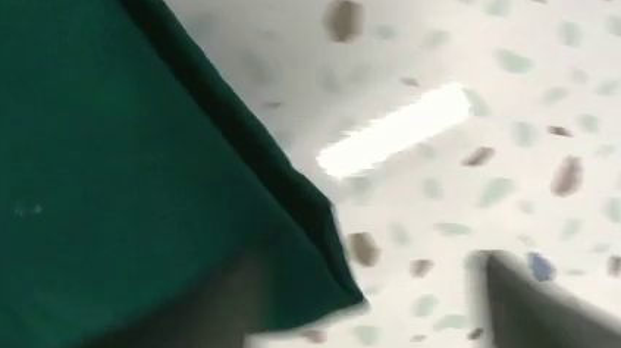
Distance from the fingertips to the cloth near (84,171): 6.2 inches.
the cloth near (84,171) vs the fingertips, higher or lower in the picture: Higher.
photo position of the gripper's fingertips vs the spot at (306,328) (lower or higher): Higher.
